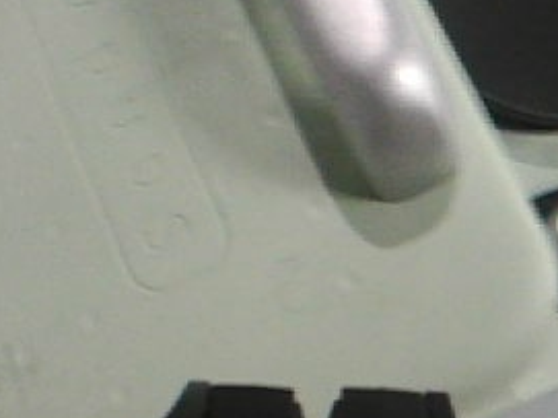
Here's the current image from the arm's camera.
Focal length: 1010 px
Distance (the spot at (151, 408), the spot at (120, 379)) (centimeters)	1.1
the spot at (151, 408) depth value (centimeters)	25.9
the spot at (332, 361) distance from viewpoint (centimeters)	26.4
viewer distance to the spot at (186, 186) (centimeters)	28.0
distance camera to the spot at (344, 106) (centimeters)	26.2
camera range to the spot at (538, 340) (centimeters)	27.5
depth to the spot at (363, 311) (centimeters)	26.9
